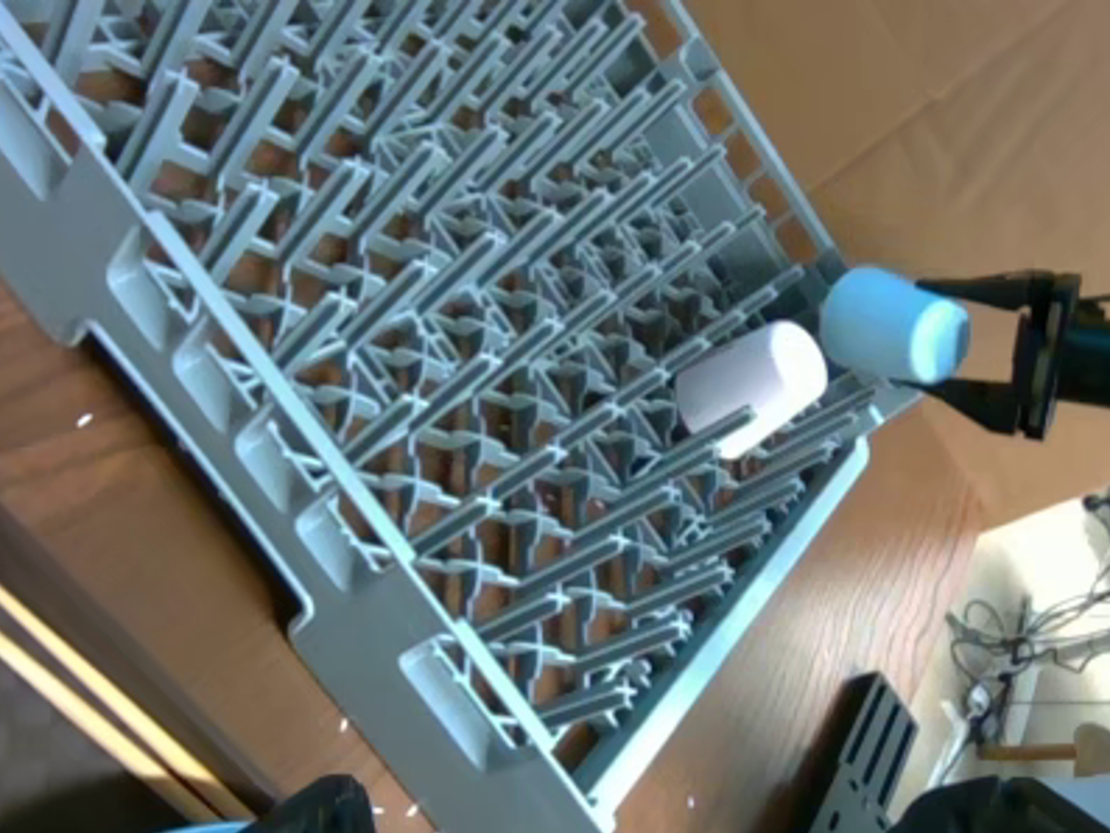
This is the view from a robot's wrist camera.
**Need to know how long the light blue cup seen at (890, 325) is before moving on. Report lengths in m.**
close to 0.100 m

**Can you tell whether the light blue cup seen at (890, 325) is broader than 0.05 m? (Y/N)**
Y

